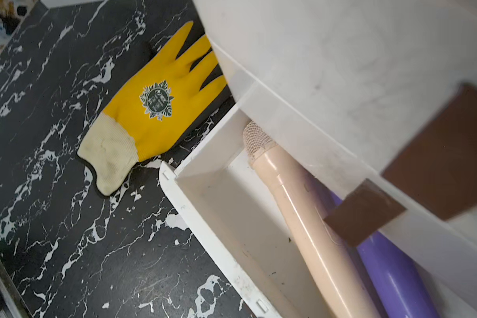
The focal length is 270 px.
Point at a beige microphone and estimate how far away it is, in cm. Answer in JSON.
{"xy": [303, 197], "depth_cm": 21.5}
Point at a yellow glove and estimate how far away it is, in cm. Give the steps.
Location: (158, 104)
Edges: (124, 85), (178, 139)
Size in pixels = √((178 − 124)² + (139 − 85)²) = 76 px
Actual size ≈ 9.1 cm
Depth = focal length × actual size / size in pixels = 270 × 9.1 / 76 = 32.3 cm
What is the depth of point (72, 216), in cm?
35.0
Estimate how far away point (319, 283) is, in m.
0.208
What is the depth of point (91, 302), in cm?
31.6
